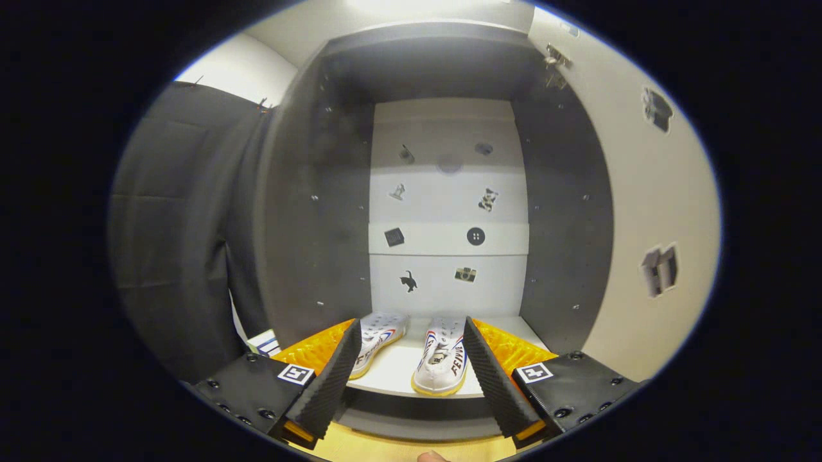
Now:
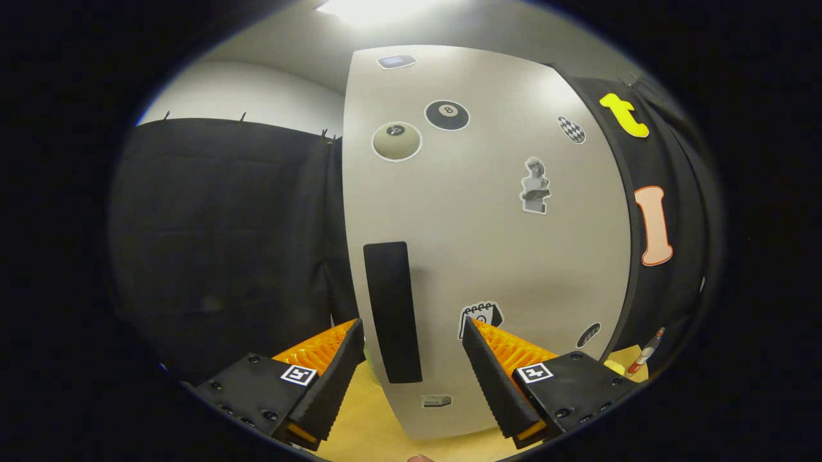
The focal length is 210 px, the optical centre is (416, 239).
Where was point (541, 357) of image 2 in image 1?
on the gripper
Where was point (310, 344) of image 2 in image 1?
on the gripper
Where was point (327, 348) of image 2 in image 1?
on the gripper
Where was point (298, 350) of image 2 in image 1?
on the gripper
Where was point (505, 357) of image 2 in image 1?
on the gripper
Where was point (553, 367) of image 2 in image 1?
on the gripper
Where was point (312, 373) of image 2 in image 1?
on the gripper
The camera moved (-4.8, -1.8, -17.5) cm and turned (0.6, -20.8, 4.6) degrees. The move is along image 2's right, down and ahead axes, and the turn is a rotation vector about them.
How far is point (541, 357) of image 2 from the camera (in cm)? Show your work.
Same point in image 1: it moves with the camera, so can't triangulate
Estimated depth: about 7.9 cm
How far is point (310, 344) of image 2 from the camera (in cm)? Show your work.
Same point in image 1: it moves with the camera, so can't triangulate
Estimated depth: about 9.7 cm
